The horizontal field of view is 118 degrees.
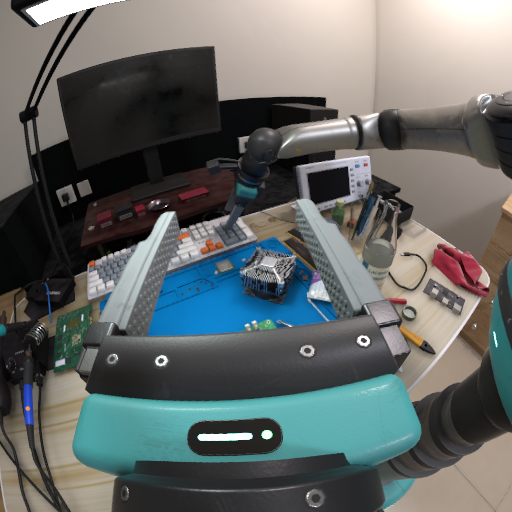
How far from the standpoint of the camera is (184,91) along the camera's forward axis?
0.638 m

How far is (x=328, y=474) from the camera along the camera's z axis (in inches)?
1.10

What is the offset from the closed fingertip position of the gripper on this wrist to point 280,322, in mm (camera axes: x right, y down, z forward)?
(55, 141, 248)

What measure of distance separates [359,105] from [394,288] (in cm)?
160.2

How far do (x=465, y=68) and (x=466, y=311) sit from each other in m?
1.491

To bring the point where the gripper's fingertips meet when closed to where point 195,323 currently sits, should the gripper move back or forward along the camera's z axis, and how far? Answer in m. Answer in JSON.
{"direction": "forward", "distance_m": 0.262}

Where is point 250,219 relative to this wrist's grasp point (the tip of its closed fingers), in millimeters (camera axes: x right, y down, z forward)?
(-2, -77, 539)

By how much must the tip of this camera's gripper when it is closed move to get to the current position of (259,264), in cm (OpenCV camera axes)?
(2.0, 4.3, 29.0)

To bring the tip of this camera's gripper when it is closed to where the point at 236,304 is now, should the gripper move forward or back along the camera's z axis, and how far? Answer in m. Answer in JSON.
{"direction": "forward", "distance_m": 0.295}

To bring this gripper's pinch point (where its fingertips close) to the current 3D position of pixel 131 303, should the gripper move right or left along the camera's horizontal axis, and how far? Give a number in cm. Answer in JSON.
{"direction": "left", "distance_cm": 3.6}

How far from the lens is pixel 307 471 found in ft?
0.096

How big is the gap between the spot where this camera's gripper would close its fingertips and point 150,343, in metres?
0.117

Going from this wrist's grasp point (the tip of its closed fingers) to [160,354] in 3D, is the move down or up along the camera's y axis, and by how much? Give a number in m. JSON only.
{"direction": "down", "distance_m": 0.053}

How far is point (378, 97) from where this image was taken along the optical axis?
144.6 cm

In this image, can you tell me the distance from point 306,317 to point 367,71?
6.050 ft

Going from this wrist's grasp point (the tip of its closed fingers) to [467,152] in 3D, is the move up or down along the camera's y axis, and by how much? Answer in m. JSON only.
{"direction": "up", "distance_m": 0.117}

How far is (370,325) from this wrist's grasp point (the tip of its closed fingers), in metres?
0.122

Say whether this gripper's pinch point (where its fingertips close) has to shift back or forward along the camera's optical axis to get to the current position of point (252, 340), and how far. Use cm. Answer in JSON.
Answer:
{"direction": "back", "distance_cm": 10.4}

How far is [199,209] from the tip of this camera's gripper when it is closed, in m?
0.506

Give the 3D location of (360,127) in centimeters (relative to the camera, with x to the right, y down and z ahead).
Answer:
(19.8, -24.3, 39.8)
